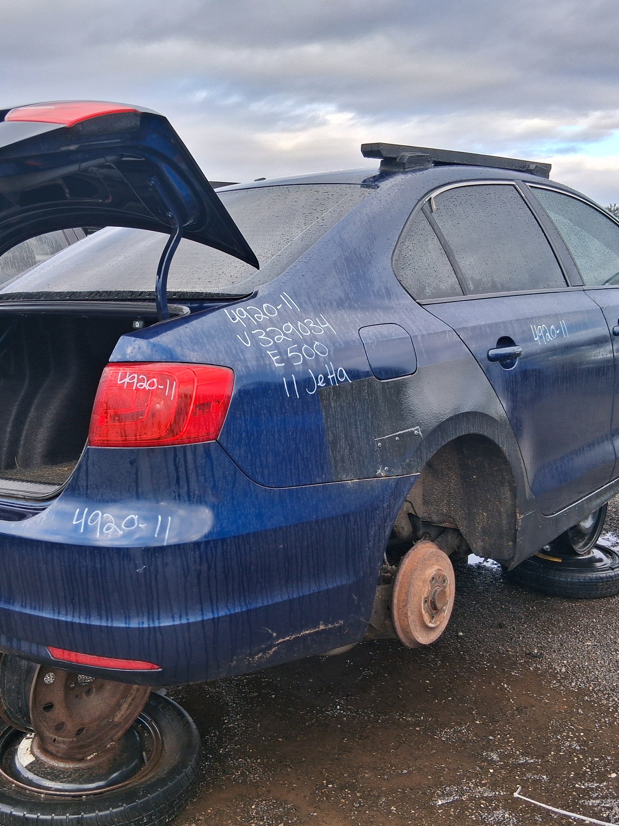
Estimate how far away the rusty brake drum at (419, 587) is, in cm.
228.6
